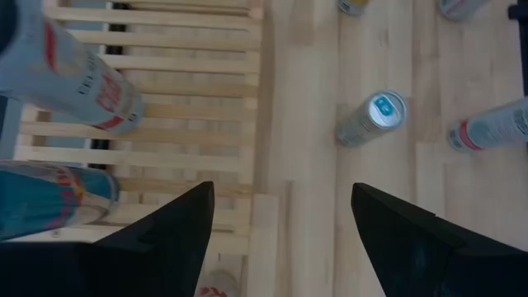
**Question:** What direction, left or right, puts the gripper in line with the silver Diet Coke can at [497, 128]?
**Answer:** right

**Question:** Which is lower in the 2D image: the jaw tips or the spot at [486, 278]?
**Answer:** the spot at [486, 278]

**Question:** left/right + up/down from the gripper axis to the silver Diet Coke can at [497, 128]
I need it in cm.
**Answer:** right: 30.8 / down: 3.9

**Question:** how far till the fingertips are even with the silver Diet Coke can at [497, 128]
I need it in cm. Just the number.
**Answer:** 25.7

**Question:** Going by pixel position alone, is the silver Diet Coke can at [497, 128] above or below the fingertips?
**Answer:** above

